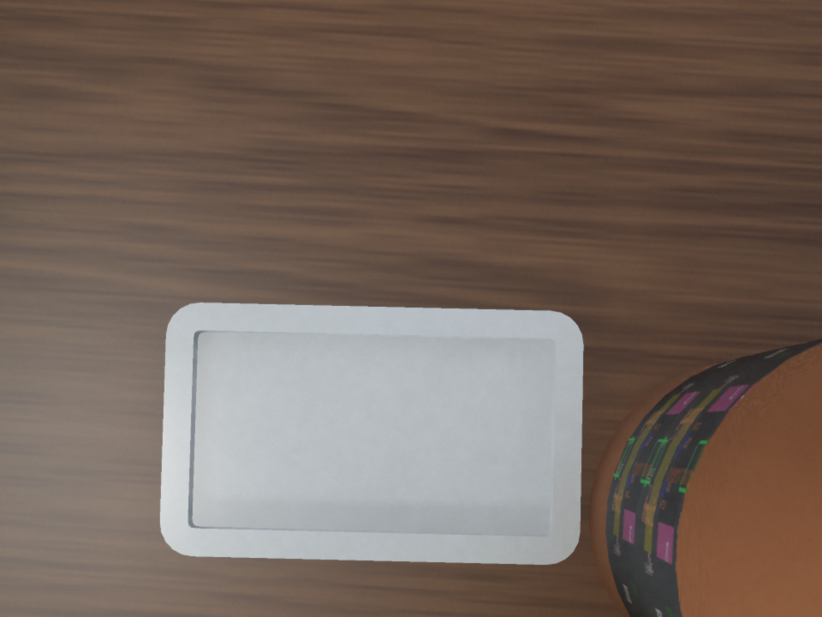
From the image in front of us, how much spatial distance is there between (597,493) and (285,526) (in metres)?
0.07

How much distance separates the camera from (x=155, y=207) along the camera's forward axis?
1.484ft

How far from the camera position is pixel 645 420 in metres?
0.40

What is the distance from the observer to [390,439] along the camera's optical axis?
44.6 centimetres

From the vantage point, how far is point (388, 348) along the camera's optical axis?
44.7 centimetres

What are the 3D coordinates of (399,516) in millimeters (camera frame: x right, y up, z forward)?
(-3, -49, 444)

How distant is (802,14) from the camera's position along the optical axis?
17.92 inches

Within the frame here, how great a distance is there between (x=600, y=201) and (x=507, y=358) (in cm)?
4.4

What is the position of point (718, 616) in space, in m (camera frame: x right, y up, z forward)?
(0.043, -0.043, 0.260)

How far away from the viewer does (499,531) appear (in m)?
0.44

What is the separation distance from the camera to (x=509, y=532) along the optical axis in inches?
17.48

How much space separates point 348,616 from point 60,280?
4.18 inches

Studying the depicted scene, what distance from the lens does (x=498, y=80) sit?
0.45 metres

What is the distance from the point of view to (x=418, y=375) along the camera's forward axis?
44.7cm

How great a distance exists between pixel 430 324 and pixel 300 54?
0.07 metres

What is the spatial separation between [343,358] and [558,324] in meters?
0.05

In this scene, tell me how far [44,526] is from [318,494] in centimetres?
6.6

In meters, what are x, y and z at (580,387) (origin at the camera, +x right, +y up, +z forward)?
(0.040, -0.019, 0.437)
